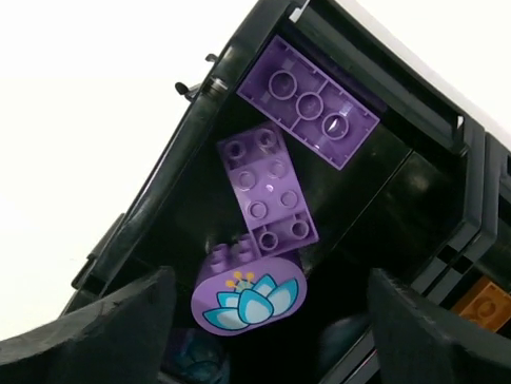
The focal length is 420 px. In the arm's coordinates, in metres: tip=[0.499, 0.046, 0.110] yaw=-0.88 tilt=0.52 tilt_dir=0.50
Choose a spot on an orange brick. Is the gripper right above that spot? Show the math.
Orange brick: at (488, 305)
Going straight down, the gripper lands at: (260, 212)
Offset right in the image ≈ 0.145 m
Offset up in the image ≈ -0.074 m
Image right, in the arm's axes = (cos(yaw), sin(yaw)) = (cos(-0.88), sin(-0.88)) = (0.637, -0.771)
Image up, in the arm's axes = (-sin(yaw), cos(yaw)) = (0.771, 0.637)
Move = offset right × image right + offset up × image up = 0.145 × (0.637, -0.771) + (-0.074) × (0.771, 0.637) = (0.035, -0.159) m
Target = tip + move = (0.499, 0.046) + (0.035, -0.159) = (0.534, -0.113) m
Distance to move = √(0.035² + (-0.159)²) = 0.163 m
Lined up (within 0.02 m)? 0.163 ≥ 0.02, so no
